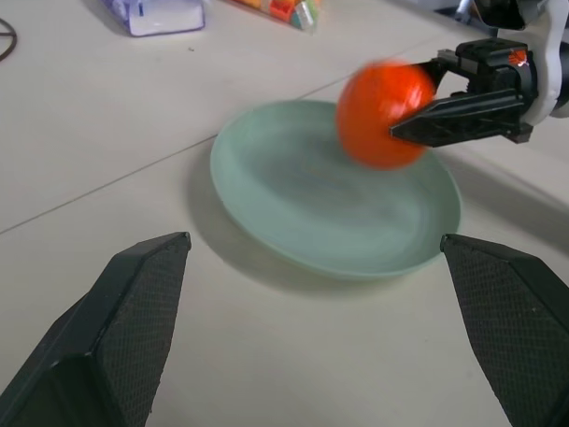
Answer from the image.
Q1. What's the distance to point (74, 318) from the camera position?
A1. 6.2 centimeters.

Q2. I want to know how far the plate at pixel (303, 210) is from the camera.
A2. 27.1 centimeters.

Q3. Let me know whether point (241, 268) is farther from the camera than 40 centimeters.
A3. No.

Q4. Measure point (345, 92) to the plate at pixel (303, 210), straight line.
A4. 8.8 centimeters.

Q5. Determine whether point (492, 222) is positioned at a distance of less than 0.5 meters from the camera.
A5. Yes.

